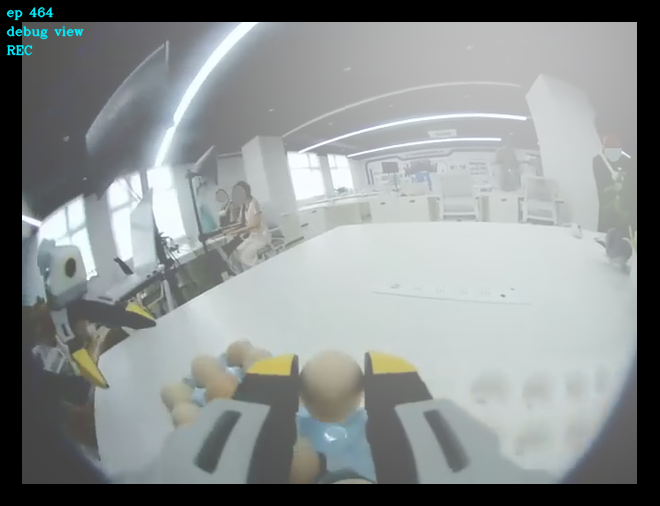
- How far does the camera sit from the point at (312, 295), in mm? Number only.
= 393
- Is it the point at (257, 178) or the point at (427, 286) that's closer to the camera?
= point at (427, 286)
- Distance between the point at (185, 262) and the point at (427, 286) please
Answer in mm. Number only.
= 2015
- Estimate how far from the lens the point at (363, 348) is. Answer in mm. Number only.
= 233
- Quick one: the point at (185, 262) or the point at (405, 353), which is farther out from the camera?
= point at (185, 262)
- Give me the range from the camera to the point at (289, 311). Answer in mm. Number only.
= 353
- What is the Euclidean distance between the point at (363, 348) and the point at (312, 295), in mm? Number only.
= 183
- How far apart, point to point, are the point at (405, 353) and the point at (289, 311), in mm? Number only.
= 220
